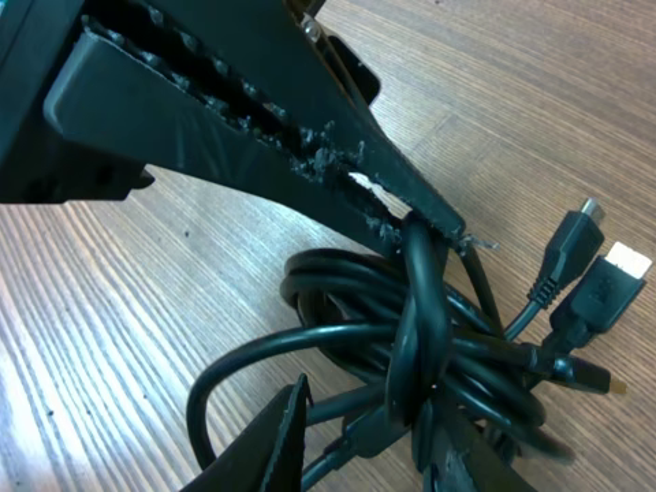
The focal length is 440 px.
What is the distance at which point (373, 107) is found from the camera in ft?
1.012

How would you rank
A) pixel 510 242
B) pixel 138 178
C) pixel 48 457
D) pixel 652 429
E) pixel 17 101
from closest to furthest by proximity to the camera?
pixel 17 101, pixel 138 178, pixel 652 429, pixel 510 242, pixel 48 457

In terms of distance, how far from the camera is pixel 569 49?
0.283 metres

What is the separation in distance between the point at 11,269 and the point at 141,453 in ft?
0.590

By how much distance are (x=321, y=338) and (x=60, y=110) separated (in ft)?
0.277

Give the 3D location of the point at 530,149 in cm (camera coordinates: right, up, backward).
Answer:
(12.7, 6.0, -26.6)

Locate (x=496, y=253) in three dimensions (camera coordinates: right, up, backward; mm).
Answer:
(98, -4, -249)

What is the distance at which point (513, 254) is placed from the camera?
24.6cm

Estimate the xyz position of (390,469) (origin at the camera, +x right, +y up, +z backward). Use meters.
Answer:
(0.032, -0.115, -0.226)

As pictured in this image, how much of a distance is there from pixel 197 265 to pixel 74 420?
0.391 ft

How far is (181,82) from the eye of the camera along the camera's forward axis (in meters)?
0.083

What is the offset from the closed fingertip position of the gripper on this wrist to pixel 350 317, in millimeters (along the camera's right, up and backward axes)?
(0, 12, -45)

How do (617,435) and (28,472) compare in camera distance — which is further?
(28,472)

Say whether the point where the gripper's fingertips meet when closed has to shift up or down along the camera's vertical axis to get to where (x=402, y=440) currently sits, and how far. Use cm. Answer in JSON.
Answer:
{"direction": "down", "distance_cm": 6.7}

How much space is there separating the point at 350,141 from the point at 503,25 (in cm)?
28.5

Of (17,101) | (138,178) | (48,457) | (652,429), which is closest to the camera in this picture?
(17,101)

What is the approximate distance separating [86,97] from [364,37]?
0.293 metres

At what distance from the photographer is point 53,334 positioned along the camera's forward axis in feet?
1.029

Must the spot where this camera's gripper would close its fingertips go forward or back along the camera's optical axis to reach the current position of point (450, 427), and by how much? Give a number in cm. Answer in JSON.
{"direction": "back", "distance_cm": 2.3}

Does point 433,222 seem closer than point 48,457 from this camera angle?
Yes

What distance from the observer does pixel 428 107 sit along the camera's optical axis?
0.975 feet

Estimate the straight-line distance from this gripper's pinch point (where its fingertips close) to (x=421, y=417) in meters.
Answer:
0.014

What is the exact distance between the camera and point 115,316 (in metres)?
0.305

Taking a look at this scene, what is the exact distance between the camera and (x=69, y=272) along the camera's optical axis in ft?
1.079

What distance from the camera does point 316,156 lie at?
0.285 feet

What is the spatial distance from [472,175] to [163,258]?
212 millimetres

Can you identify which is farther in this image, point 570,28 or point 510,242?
point 570,28
